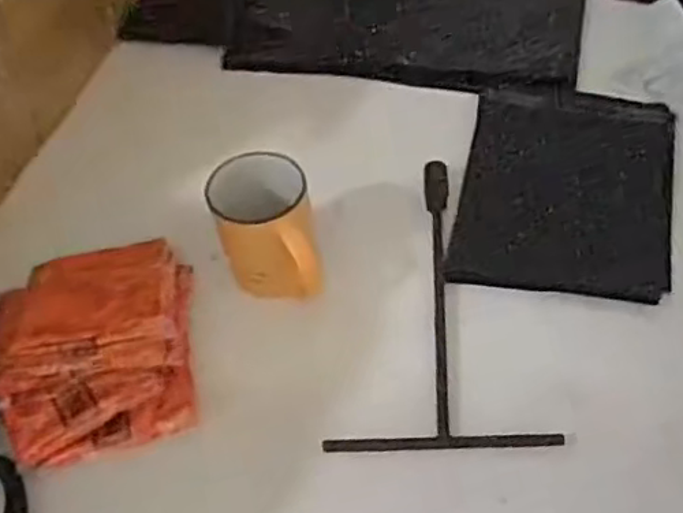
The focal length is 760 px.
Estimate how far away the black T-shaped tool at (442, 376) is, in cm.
65.4
